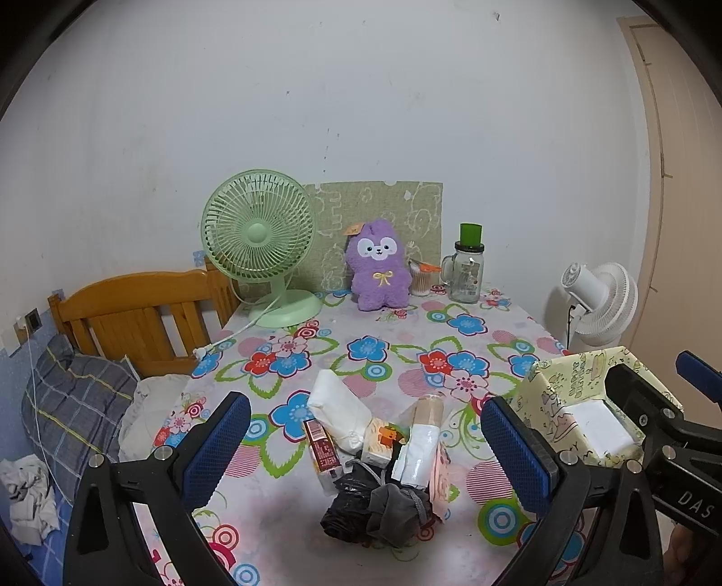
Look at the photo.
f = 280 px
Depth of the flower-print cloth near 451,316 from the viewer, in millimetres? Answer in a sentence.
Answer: The flower-print cloth near 451,316 has a depth from the camera of 592mm.
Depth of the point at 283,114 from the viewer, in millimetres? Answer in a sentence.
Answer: The point at 283,114 has a depth from the camera of 532mm.
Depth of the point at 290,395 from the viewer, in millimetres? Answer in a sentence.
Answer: The point at 290,395 has a depth from the camera of 392mm.
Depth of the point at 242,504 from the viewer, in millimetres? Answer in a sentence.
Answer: The point at 242,504 has a depth from the camera of 226mm.
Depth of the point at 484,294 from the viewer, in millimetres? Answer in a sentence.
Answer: The point at 484,294 has a depth from the camera of 697mm.
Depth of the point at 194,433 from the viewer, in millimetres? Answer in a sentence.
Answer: The point at 194,433 has a depth from the camera of 74mm.
